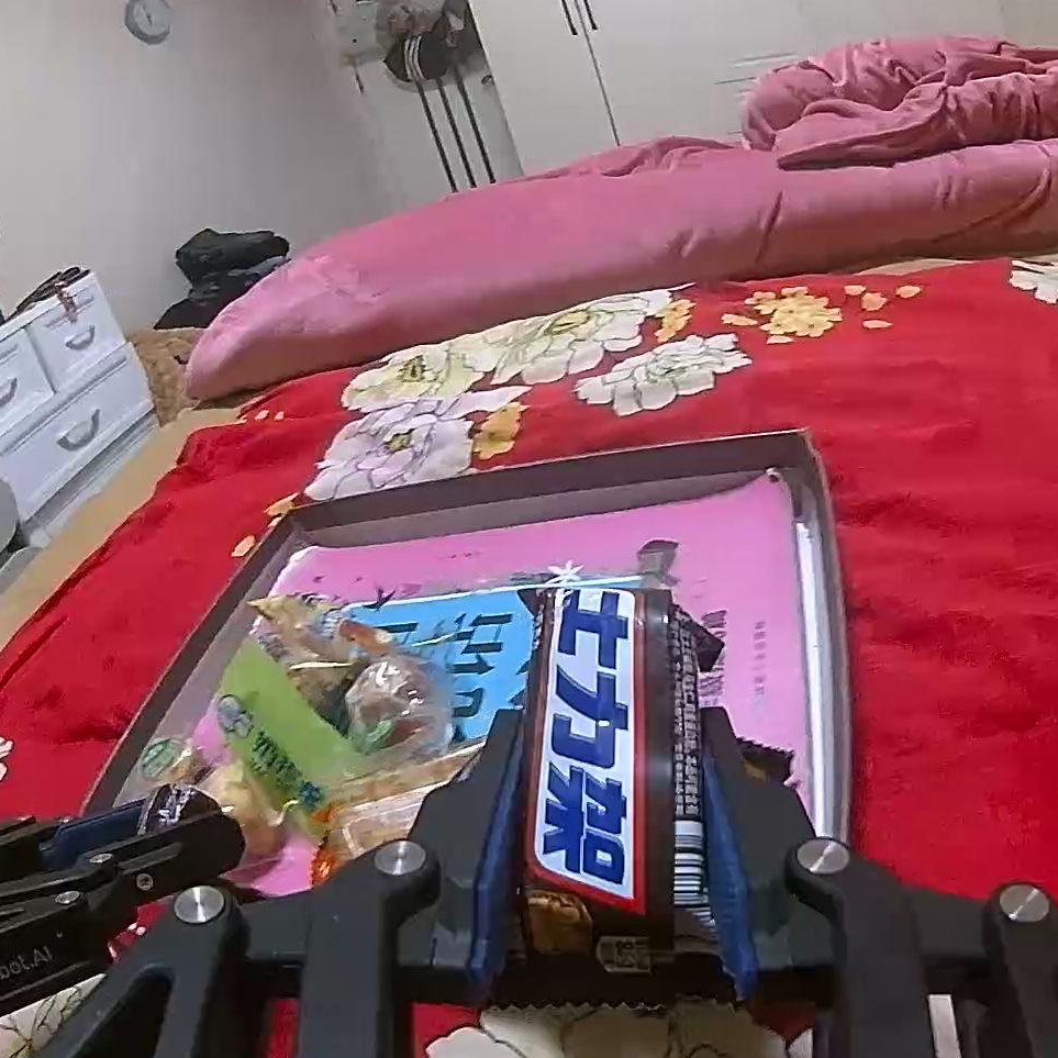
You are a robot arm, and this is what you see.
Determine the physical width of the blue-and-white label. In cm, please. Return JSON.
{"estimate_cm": 1.6}
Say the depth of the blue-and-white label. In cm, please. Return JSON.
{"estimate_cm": 9.4}
